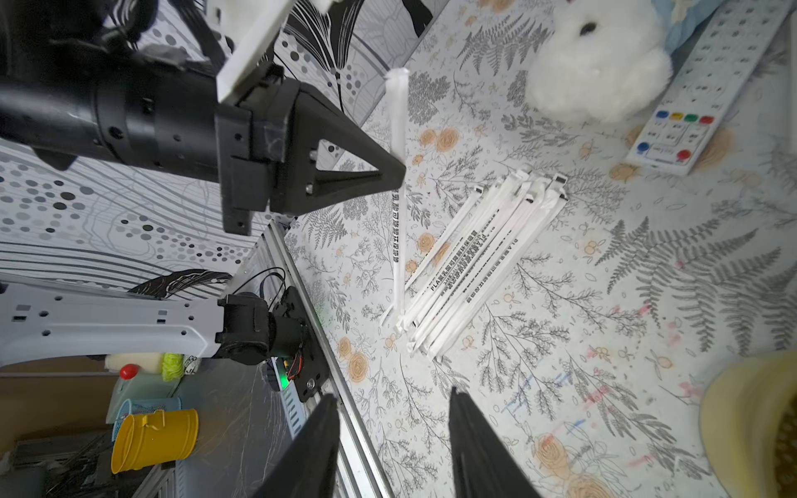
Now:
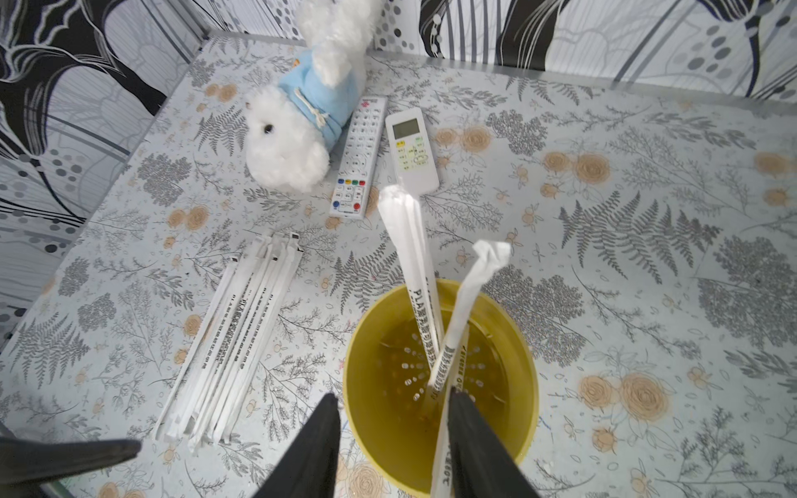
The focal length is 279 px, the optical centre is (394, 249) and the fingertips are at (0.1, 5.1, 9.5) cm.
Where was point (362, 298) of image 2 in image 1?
[649, 284]
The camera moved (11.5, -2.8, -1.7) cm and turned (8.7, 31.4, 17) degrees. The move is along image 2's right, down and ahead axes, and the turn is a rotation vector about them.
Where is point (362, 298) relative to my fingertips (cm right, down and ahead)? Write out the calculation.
In image 1: (649, 284)
Lens distortion: small
Without the rotation = (649, 284) rotated by (-8.7, -31.4, -17) degrees = (456, 275)
Shift in x = 456 − 362 = 94 px
Pixels from centre = 456 − 394 = 62 px
Depth = (focal length × move right − pixels from centre × move ahead) ÷ shift = (279 × 11.5 − 62 × (-1.7)) ÷ 94 = (3208.5 − (-105.4)) ÷ 94 = 3313.9 ÷ 94 = 35.3 cm
Right of the camera ≈ -4.1 cm
Down from the camera ≈ 5.8 cm
From the fingertips = (right, down, depth) − fingertips = (-4.1, 5.8, 35.3) − (0.1, 5.1, 9.5) = (-4.2, 0.7, 25.8) cm
Between the fingers? no
